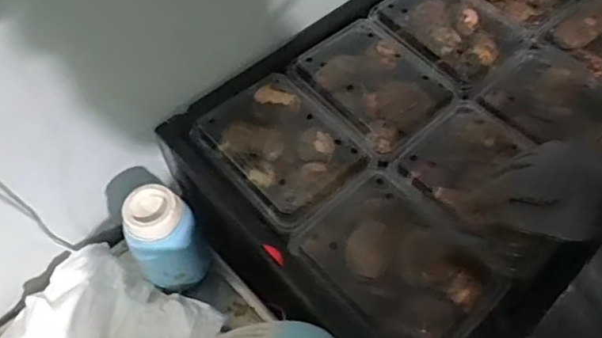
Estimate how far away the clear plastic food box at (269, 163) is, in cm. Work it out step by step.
Endpoints: (230, 97), (328, 201)
True size ~ 15.5 cm
Size in pixels = sqrt((328 - 230)**2 + (201 - 97)**2) = 143 px
Focal length ~ 560 px
Distance from the camera = focal length * true size / size in pixels = 560 * 15.5 / 143 = 60.7 cm
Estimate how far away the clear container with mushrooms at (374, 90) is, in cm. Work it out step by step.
Endpoints: (330, 36), (423, 128)
True size ~ 15.3 cm
Size in pixels = sqrt((423 - 330)**2 + (128 - 36)**2) = 131 px
Distance from the camera = focal length * true size / size in pixels = 560 * 15.3 / 131 = 65.4 cm
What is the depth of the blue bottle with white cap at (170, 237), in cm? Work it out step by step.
Endpoints: (142, 185), (184, 289)
True size ~ 11.9 cm
Size in pixels = sqrt((184 - 142)**2 + (289 - 185)**2) = 112 px
Distance from the camera = focal length * true size / size in pixels = 560 * 11.9 / 112 = 59.5 cm
